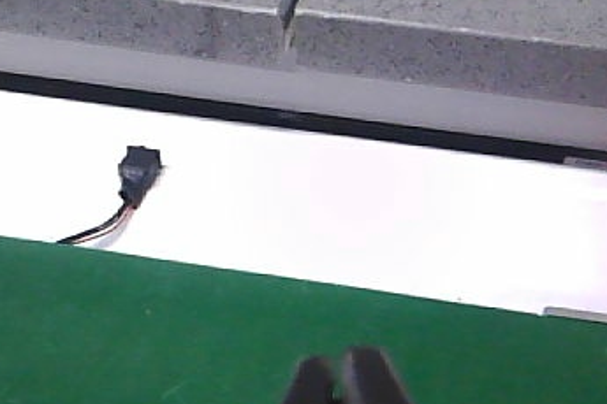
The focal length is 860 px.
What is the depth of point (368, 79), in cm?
52.6
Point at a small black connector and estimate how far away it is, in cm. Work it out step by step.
Pixel: (139, 169)
Edges: (123, 201), (149, 149)
Apparent span = √((149 - 123)² + (201 - 149)²) = 58 px
True span ≈ 3.6 cm
Distance = focal length · true span / apparent span = 860 · 3.6 / 58 = 53.4 cm
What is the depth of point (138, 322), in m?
0.37
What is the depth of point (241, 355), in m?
0.35
